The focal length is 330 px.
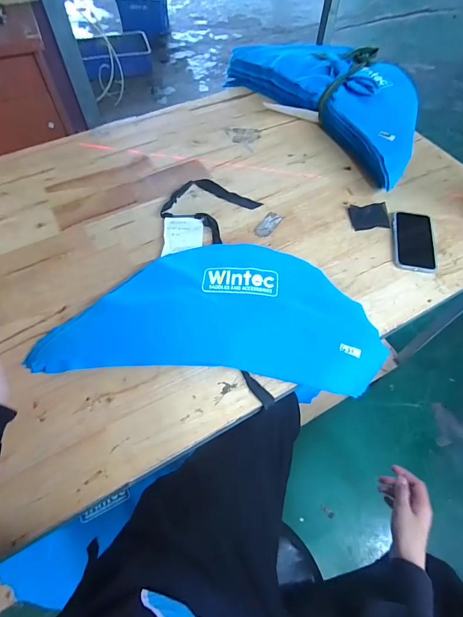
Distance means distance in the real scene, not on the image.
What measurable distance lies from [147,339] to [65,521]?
0.259m

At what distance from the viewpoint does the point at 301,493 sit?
1114mm

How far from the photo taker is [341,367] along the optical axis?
1.672 ft

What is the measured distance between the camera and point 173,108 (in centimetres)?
87.8

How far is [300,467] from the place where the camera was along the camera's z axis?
3.733ft

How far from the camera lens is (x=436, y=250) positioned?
636 millimetres

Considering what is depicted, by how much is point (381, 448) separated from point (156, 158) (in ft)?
3.959

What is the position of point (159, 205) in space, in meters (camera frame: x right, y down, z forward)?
(-0.152, -0.218, 0.698)

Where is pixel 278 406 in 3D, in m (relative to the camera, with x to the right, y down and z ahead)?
(0.087, 0.184, 0.618)

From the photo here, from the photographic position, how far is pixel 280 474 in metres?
0.570

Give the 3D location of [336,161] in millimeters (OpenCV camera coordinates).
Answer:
(245, -344, 772)

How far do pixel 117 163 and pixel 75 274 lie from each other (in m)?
0.317

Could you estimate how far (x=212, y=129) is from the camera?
83.2 centimetres

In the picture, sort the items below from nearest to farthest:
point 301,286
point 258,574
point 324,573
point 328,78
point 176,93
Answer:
point 258,574 → point 301,286 → point 328,78 → point 324,573 → point 176,93

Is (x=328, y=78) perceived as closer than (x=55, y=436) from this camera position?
No

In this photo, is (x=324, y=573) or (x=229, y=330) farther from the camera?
(x=324, y=573)

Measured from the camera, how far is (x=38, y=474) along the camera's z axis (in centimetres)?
42.9

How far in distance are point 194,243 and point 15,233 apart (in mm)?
358

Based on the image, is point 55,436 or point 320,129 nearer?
point 55,436

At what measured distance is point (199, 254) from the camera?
0.600 metres

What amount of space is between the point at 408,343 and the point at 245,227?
847 millimetres

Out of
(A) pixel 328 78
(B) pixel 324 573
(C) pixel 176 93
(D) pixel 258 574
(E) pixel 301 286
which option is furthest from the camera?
(C) pixel 176 93

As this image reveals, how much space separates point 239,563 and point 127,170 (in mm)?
766
